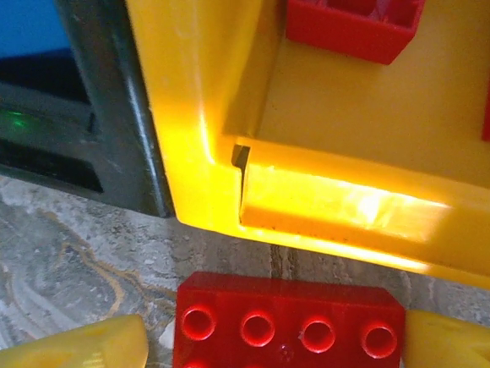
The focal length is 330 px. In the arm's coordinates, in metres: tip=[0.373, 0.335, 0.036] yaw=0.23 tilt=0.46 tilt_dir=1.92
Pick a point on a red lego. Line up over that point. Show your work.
Red lego: pixel (286, 337)
Going straight down, the gripper lands at: (273, 328)
Gap right in the picture ≈ 0.004 m
Gap up in the picture ≈ -0.002 m
Picture right, in the arm's axes = (cos(yaw), sin(yaw)) = (cos(0.23), sin(0.23)) = (0.974, 0.228)
Picture up, in the arm's axes = (-sin(yaw), cos(yaw)) = (-0.228, 0.974)
Move = gap right × picture right + gap up × picture up = 0.004 × (0.974, 0.228) + (-0.002) × (-0.228, 0.974) = (0.004, -0.001) m
New position = tip + move = (0.373, 0.335) + (0.004, -0.001) = (0.377, 0.334) m
Distance to move = √(0.004² + (-0.001)²) = 0.004 m
Lined up already (within 0.02 m)? 0.004 < 0.02, so yes
